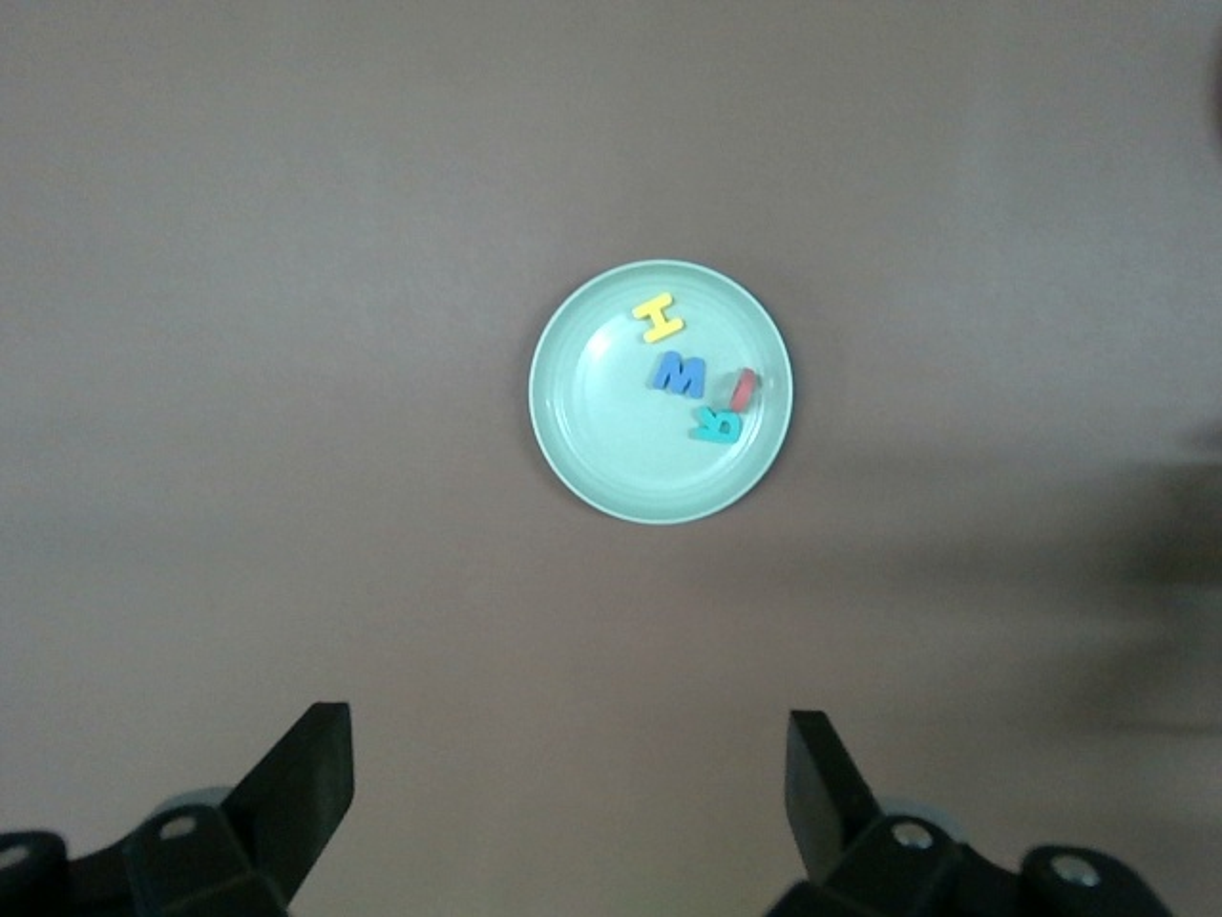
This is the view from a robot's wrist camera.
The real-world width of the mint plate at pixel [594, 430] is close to 0.20 meters.
